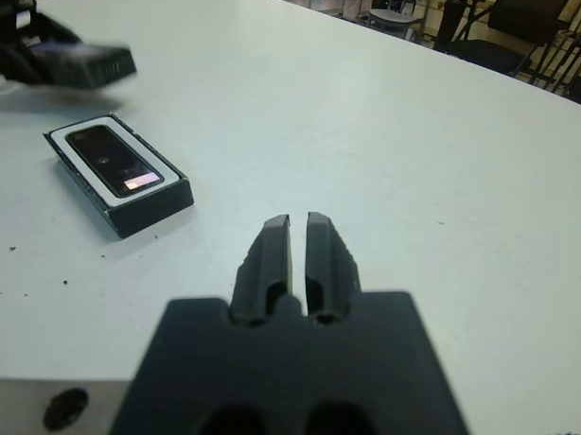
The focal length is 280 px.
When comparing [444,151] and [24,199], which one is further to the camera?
[444,151]

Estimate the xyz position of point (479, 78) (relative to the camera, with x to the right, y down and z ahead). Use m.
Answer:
(0.297, -0.218, 0.442)

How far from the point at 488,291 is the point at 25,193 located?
0.983 feet

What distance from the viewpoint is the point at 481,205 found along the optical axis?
21.9 cm

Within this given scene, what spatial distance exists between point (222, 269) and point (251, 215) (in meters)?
0.05

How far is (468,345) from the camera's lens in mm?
135

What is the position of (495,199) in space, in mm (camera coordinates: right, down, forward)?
(168, -15, 226)

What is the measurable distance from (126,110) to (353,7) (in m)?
3.99

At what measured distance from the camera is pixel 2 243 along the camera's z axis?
0.519ft

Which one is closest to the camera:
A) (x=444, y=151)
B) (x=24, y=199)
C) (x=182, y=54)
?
(x=24, y=199)

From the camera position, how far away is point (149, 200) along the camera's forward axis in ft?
0.55

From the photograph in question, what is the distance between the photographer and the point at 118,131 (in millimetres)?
211

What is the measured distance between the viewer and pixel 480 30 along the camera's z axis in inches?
75.10

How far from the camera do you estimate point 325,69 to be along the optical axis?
414mm

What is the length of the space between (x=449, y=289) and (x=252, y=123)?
0.22 meters

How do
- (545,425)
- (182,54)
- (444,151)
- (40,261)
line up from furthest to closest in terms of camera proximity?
1. (182,54)
2. (444,151)
3. (40,261)
4. (545,425)

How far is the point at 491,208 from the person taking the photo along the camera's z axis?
8.54 inches

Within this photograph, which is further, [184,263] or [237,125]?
[237,125]

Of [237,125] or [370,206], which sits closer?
[370,206]

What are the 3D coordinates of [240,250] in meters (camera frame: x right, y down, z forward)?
(-0.030, 0.020, 0.168)

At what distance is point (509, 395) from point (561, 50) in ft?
7.88

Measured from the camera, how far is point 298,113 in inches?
12.06

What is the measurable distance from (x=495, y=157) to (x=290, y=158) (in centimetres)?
20.8
